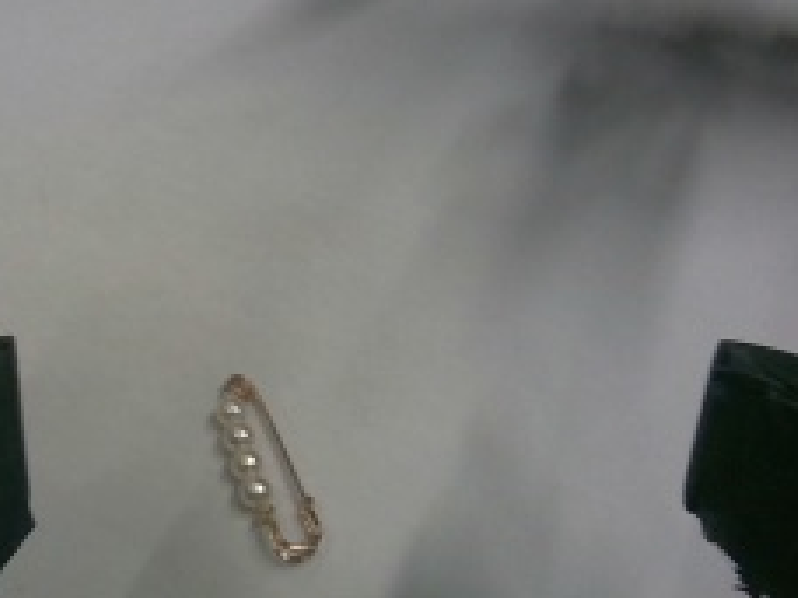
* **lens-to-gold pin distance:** 14.8 centimeters
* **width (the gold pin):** 1.0 centimeters
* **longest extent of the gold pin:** 3.6 centimeters
